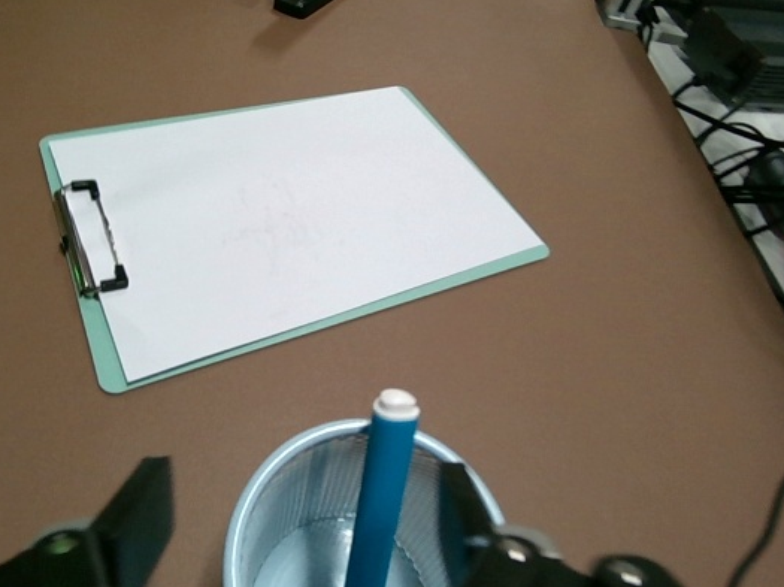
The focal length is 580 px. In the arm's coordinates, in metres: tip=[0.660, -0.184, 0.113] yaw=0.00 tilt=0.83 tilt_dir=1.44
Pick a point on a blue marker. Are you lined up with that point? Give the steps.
Blue marker: at (374, 526)
Going straight down, the gripper lands at: (289, 569)
Offset right in the picture ≈ 0.025 m
Offset up in the picture ≈ 0.000 m
Picture right, in the arm's axes = (cos(yaw), sin(yaw)) = (cos(0.00), sin(0.00)) = (1.000, 0.000)
Picture up, in the arm's axes = (-sin(yaw), cos(yaw)) = (0.000, 1.000)
Move = offset right × picture right + offset up × picture up = 0.025 × (1.000, 0.000) + 0.000 × (0.000, 1.000) = (0.025, 0.000) m
New position = tip + move = (0.660, -0.184) + (0.025, 0.000) = (0.685, -0.184) m
Distance to move = √(0.025² + 0.000²) = 0.025 m
Lined up (within 0.02 m)? 0.025 ≥ 0.02, so no
